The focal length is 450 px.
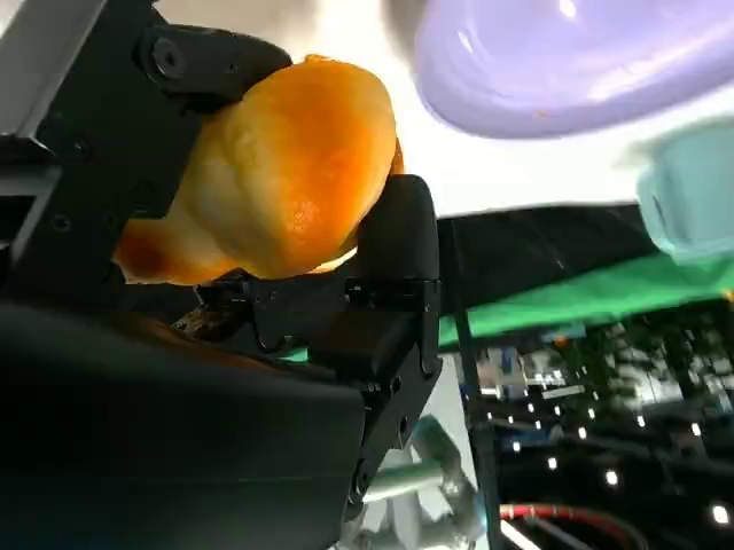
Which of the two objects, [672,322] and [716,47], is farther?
[672,322]

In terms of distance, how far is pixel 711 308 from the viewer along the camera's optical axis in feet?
12.53

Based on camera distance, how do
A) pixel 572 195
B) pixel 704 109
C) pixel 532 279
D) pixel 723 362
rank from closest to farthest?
pixel 704 109
pixel 572 195
pixel 532 279
pixel 723 362

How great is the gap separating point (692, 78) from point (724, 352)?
183.30 inches

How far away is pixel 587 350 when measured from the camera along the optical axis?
13.902 ft

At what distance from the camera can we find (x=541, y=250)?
0.85 m

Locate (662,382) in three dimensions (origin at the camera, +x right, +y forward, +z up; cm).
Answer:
(263.9, 398.0, -92.3)

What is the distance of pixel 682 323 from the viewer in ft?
12.77

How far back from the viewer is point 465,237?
876 millimetres

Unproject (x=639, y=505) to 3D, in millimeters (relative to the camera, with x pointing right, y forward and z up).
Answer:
(2514, 4106, -2100)

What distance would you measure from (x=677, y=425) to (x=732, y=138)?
4.70m

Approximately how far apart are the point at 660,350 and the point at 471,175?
445.9cm

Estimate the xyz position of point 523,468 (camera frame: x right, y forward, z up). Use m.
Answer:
(1.636, 4.675, -1.982)

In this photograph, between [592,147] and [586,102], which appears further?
[592,147]

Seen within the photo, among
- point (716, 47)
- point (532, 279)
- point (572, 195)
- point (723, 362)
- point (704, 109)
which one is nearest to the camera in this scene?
point (716, 47)

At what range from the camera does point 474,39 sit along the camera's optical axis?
185 mm

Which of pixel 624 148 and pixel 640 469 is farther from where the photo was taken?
pixel 640 469

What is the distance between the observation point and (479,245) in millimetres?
869

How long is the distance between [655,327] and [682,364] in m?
0.39

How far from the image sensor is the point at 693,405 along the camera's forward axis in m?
3.93

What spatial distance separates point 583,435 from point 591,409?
11.67 inches

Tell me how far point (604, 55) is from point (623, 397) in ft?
15.62

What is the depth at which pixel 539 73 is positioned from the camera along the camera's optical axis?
0.22m
